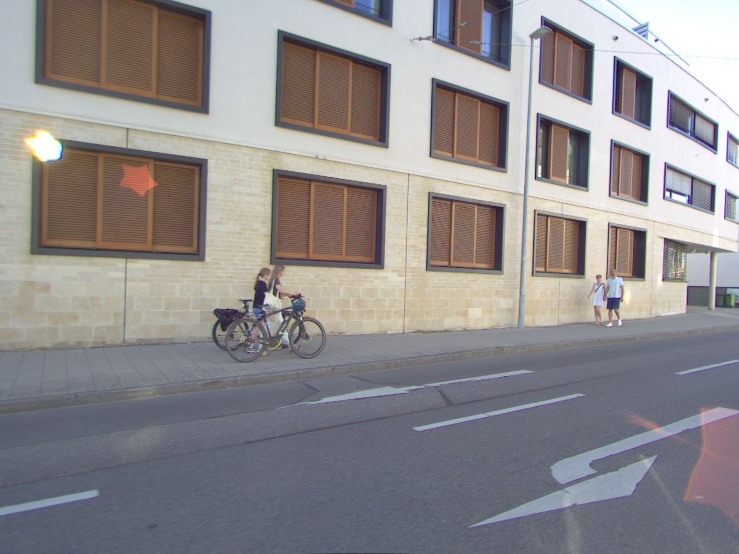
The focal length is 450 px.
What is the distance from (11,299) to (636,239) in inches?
823

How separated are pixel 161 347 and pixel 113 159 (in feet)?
12.1

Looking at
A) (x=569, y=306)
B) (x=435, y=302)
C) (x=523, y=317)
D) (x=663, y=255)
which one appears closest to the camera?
(x=435, y=302)

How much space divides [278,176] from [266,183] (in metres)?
0.52

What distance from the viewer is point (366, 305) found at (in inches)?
454

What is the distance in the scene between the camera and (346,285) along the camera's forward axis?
36.9 feet

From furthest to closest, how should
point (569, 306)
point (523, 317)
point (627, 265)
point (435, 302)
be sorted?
point (627, 265)
point (569, 306)
point (523, 317)
point (435, 302)

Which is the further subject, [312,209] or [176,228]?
[312,209]

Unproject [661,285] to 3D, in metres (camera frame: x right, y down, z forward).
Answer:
(13.35, 0.37, 20.98)

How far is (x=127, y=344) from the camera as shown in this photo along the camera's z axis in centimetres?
886

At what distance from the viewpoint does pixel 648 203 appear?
1941cm

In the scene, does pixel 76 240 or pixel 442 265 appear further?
pixel 442 265

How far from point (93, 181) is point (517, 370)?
28.4ft

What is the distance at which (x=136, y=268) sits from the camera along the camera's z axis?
9.00 m

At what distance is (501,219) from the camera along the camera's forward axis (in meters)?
14.0

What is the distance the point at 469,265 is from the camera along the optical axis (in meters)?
13.8

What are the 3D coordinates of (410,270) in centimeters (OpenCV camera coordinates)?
(109, -17, 1221)

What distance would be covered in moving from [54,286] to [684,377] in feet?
36.8

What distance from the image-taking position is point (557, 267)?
52.5ft

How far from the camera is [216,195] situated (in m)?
9.65

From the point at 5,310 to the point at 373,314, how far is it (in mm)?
7559

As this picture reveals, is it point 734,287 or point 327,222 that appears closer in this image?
point 327,222

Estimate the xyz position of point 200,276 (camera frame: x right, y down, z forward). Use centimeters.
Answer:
(-357, 0, 955)
